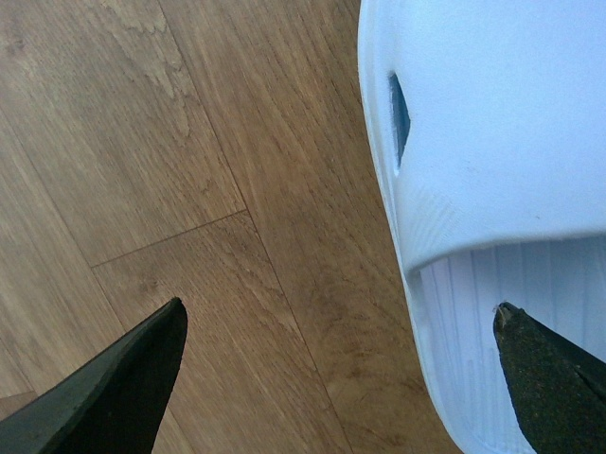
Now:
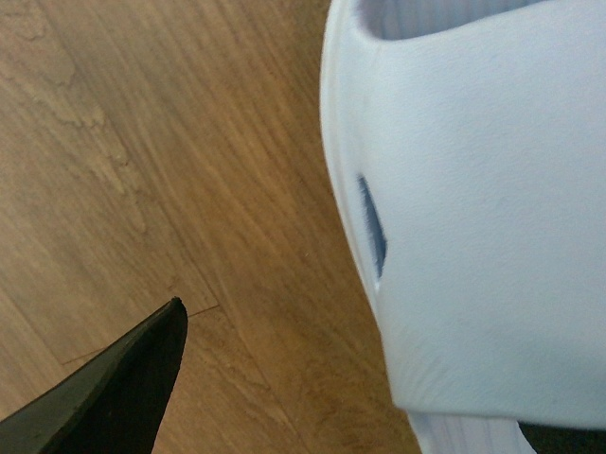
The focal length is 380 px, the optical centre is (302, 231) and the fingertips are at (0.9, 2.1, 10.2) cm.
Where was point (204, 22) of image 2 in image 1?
out of view
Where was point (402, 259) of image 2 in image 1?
[424, 129]
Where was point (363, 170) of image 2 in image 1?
[394, 66]
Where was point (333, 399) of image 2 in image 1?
[341, 305]
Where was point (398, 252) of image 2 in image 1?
[420, 124]
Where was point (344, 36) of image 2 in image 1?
out of view
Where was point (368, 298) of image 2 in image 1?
[384, 200]
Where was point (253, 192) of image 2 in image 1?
[291, 100]
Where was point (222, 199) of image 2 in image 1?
[263, 105]
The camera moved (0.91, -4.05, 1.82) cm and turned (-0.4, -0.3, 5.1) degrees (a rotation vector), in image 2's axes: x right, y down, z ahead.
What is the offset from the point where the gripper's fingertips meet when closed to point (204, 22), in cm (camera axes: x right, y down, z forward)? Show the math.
In image 1: out of view, so can't triangulate
Depth by eye ≈ 11.9 cm
Right of the camera = (x - centre x) · depth / focal length = (204 - 302) · 11.9 / 380 = -3.1 cm
Down from the camera = (y - centre y) · depth / focal length = (22 - 231) · 11.9 / 380 = -6.5 cm
From the fingertips = (right, down, depth) - fingertips = (-3.1, -6.5, 11.9) - (0.9, 2.1, 10.2) = (-4.0, -8.6, 1.7) cm
Is that point where the fingertips would close? no
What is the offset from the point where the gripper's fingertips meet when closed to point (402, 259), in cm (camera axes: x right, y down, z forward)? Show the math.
In image 1: (424, 129)
Lens distortion: small
Corrected for the turn = (424, 129) rotated by (0.4, 0.3, -5.1) degrees = (417, 115)
Shift in y = 115 - 259 = -144 px
Pixels from centre = 115 - 231 = -116 px
Depth = (focal length · move down - pixels from centre · move ahead) / shift = (380 · (-4.05) - (-116) · 1.82) / (-144) = (-1539 - (-211.12)) / (-144) = -1327.88 / (-144) = 9.2 cm
Right of the camera = (x - centre x) · depth / focal length = (402 - 302) · 9.2 / 380 = 2.4 cm
Down from the camera = (y - centre y) · depth / focal length = (259 - 231) · 9.2 / 380 = 0.7 cm
From the fingertips = (right, down, depth) - fingertips = (2.4, 0.7, 9.2) - (0.9, 2.1, 10.2) = (1.5, -1.4, -1.0) cm
Is that point where the fingertips would close? maybe
